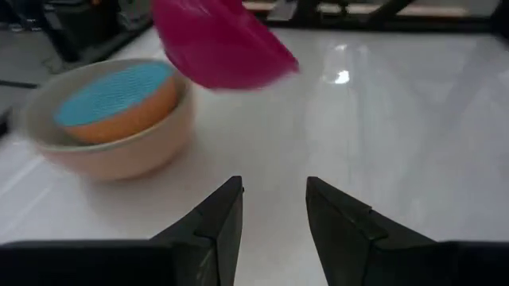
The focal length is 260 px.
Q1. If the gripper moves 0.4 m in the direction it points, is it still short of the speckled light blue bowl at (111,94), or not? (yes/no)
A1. no

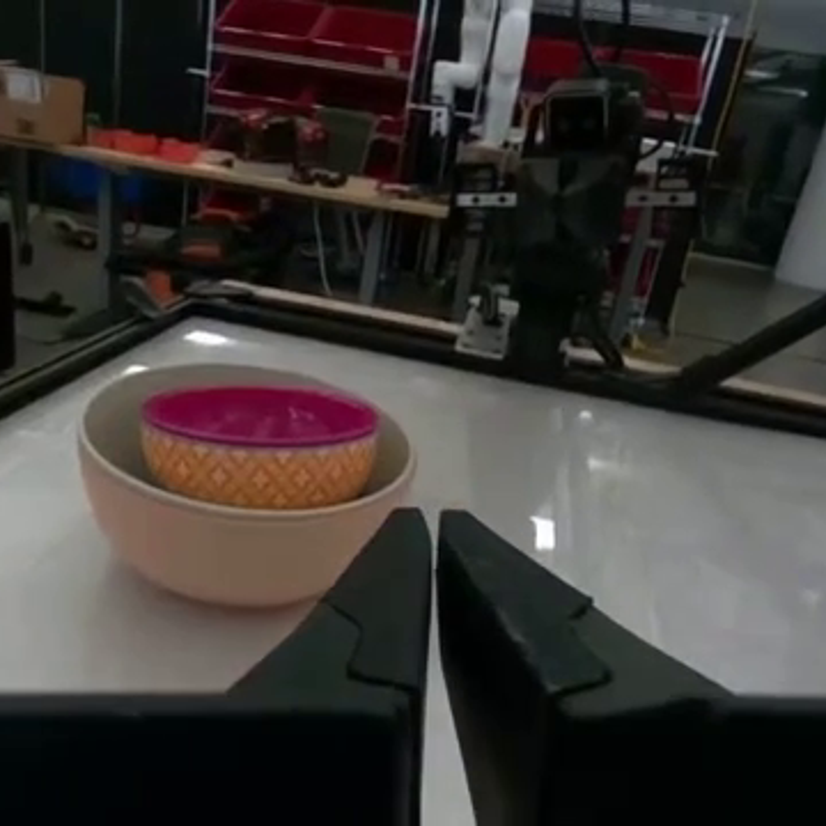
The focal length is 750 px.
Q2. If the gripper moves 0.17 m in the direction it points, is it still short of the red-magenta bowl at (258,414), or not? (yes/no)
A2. yes

